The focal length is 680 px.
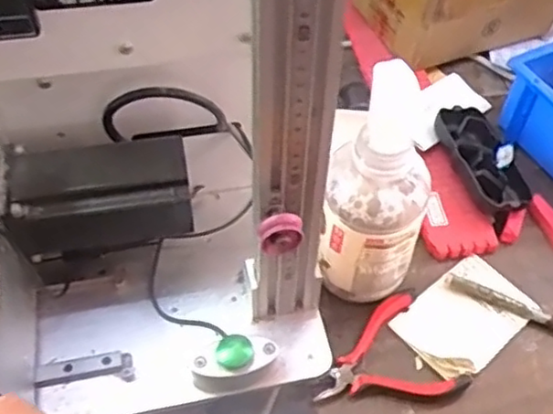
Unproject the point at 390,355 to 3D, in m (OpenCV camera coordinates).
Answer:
(0.086, 0.112, 0.510)

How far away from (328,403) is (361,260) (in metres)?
0.104

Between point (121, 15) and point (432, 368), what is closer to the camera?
point (121, 15)

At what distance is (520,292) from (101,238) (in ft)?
1.071

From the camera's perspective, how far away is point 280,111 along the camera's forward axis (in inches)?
13.33

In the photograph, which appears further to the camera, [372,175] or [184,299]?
[184,299]

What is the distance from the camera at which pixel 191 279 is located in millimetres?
514

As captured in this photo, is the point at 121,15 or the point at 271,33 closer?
the point at 271,33

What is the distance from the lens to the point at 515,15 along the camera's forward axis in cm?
67.8

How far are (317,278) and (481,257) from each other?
0.541 feet

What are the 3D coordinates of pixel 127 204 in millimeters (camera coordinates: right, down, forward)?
(-95, -2, 439)

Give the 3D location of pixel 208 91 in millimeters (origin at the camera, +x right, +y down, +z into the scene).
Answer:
(-45, -78, 457)

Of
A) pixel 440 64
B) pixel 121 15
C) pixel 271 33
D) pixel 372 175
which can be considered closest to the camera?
pixel 271 33

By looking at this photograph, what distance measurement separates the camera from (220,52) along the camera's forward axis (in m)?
0.409

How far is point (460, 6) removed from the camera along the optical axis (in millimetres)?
628

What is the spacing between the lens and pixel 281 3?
11.23 inches

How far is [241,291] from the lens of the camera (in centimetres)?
50.8

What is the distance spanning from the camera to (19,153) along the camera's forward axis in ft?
1.465

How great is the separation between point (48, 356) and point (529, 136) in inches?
17.70

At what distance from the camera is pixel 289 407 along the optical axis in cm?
47.4

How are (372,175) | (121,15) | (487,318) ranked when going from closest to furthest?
(121,15) < (372,175) < (487,318)

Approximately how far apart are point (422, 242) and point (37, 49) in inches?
13.09

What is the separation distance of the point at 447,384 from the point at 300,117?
0.796ft
